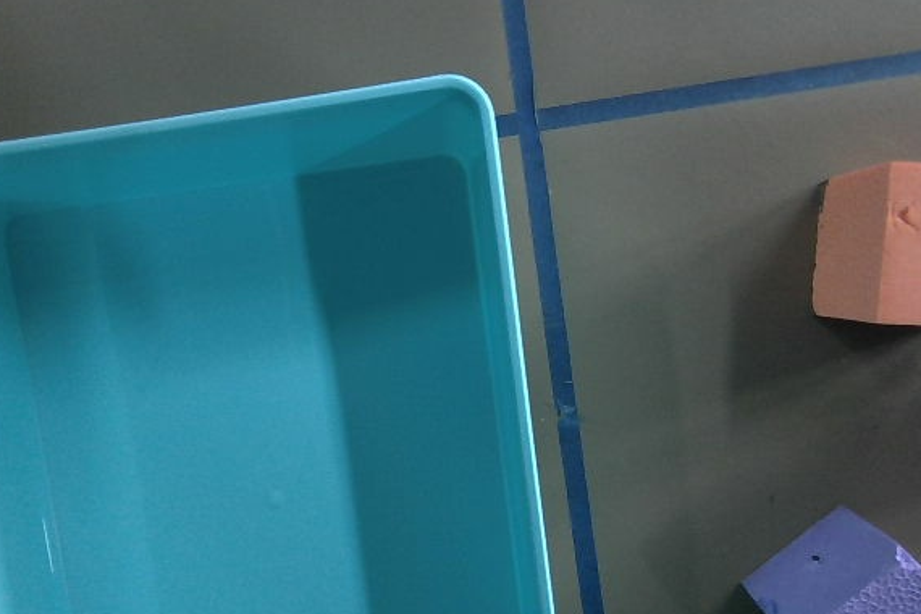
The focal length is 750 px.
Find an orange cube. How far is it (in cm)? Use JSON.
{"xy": [889, 218], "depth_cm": 28.1}
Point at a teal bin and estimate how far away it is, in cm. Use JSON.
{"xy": [233, 469], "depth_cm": 35.7}
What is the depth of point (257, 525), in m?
0.359
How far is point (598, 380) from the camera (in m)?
0.349
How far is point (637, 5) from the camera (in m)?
0.334
